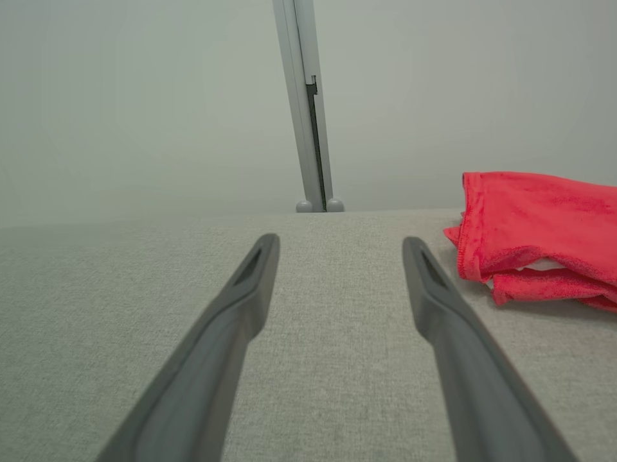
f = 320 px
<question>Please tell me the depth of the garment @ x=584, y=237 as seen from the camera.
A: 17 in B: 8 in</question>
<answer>B: 8 in</answer>
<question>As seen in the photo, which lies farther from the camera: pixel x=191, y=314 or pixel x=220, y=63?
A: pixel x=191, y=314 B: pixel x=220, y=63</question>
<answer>B: pixel x=220, y=63</answer>
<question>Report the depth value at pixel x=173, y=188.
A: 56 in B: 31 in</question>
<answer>B: 31 in</answer>
